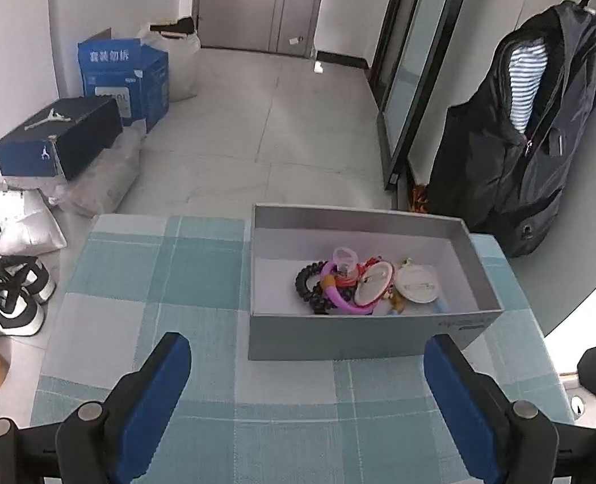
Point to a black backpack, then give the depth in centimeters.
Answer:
(528, 147), 40.1 centimeters

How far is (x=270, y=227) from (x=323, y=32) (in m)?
2.269

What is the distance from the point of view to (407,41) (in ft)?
3.956

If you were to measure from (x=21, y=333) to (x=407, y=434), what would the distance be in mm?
789

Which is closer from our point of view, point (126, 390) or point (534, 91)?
point (126, 390)

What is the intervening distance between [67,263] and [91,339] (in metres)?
0.683

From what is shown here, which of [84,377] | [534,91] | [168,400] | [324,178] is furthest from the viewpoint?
[324,178]

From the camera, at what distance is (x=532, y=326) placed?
11.49 inches

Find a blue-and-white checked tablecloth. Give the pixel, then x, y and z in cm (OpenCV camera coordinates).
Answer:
(295, 465), at (-0.2, 14.3, 19.2)

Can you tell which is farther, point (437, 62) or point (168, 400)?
point (437, 62)

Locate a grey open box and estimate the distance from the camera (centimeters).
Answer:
(352, 346), 23.4 centimeters

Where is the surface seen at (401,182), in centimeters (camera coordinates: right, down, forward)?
(34.2, -19.6, 111.4)

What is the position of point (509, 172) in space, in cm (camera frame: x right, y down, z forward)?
(30.8, -10.4, 43.8)

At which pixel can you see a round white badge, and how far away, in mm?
(417,286), 292 mm

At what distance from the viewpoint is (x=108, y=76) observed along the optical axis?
3.401 feet

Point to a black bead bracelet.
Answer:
[302,286]

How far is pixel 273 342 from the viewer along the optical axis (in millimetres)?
220

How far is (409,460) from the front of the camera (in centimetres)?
20.1

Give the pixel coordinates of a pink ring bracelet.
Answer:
[345, 306]

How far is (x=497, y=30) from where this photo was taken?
62.5cm

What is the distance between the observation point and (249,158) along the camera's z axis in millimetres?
1191

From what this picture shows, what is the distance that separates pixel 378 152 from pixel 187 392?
1.298 m

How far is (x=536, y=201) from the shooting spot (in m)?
0.433
